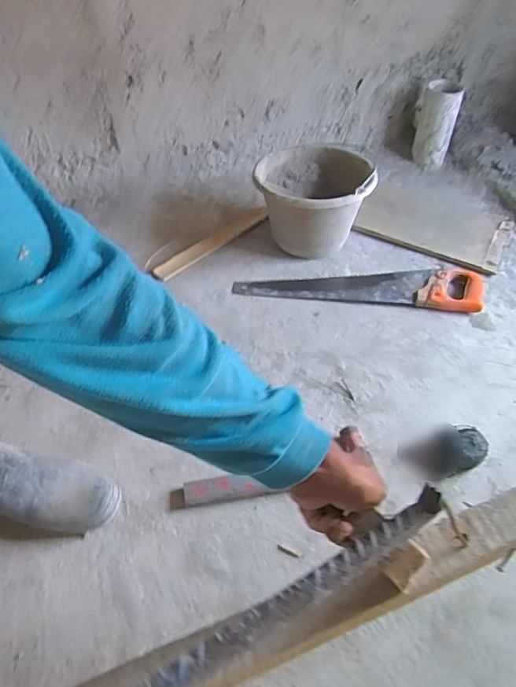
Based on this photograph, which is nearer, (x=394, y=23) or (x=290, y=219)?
(x=290, y=219)

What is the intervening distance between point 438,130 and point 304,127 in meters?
0.343

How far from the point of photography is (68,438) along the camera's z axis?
29.69 inches

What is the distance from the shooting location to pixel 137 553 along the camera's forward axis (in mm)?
644

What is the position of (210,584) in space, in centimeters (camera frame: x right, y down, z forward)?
(-6.1, 30.9, 62.0)

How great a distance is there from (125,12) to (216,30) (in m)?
0.177

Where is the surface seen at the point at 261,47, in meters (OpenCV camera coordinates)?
(0.007, -0.624, 1.017)

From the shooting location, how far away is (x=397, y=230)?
1089mm

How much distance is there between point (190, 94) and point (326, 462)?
3.055ft

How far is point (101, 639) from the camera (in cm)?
57.7

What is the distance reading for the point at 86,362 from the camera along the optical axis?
252mm

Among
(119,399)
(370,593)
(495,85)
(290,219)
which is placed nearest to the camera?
(119,399)

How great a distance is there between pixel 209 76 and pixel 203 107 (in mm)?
64

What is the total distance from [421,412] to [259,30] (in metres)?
0.826

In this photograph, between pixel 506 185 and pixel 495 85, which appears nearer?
pixel 506 185

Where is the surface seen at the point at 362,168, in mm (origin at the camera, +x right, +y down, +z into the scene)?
(216, -363, 1001)

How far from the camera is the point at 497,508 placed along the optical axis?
47.7cm

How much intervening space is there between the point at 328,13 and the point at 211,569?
109.8 cm

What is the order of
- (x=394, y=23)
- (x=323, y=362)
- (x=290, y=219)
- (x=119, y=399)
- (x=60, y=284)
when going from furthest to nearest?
(x=394, y=23) > (x=290, y=219) > (x=323, y=362) > (x=119, y=399) > (x=60, y=284)

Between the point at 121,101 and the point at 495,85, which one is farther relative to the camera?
the point at 495,85

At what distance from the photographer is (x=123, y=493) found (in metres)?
0.691

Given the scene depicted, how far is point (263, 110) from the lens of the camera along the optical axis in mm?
1110

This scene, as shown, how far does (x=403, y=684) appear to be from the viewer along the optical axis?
55.6 centimetres
